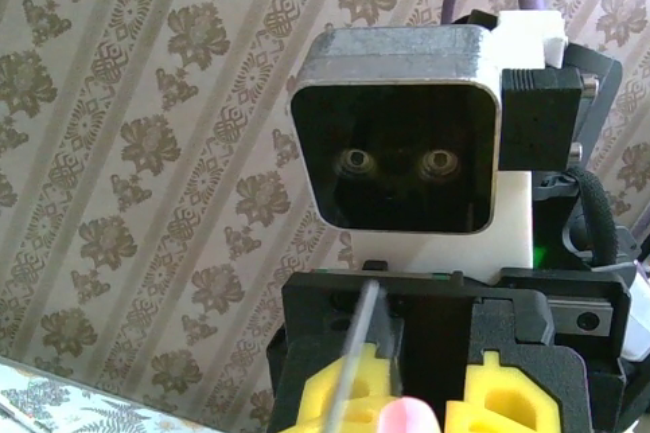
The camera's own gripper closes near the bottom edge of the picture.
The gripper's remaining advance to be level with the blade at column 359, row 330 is 3 centimetres.
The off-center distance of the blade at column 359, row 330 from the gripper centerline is 1 centimetre left.
